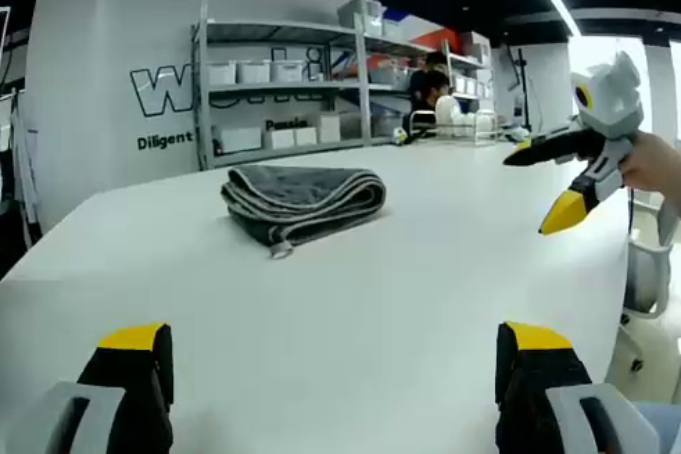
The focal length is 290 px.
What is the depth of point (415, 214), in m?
0.395
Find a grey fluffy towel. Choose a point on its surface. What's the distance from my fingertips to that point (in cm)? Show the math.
Where the fingertips would meet: pixel (326, 313), depth ≈ 12.4 cm
Grey fluffy towel: pixel (286, 207), depth ≈ 33.7 cm
Forward = object depth - fingertip depth = 33.7 - 12.4 = 21.3 cm
Right of the fingertips ≈ -5.1 cm
Down from the fingertips ≈ -4.1 cm
Straight-line distance = sqrt(forward^2 + right^2 + down^2) = sqrt(21.3^2 + (-5.1)^2 + (-4.1)^2) = 22.3 cm
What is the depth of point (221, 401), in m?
0.118
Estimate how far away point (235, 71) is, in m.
2.283
